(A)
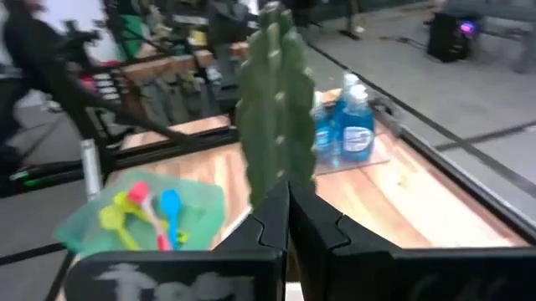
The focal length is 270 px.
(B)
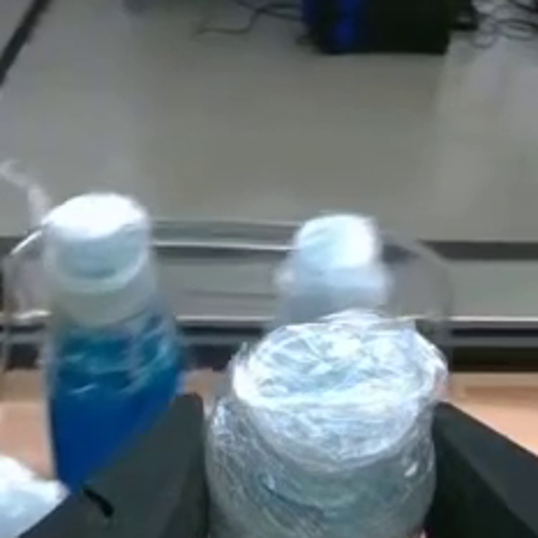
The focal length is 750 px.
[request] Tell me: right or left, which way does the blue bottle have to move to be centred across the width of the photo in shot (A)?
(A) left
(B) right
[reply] (A)
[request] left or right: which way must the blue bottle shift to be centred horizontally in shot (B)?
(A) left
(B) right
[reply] (B)
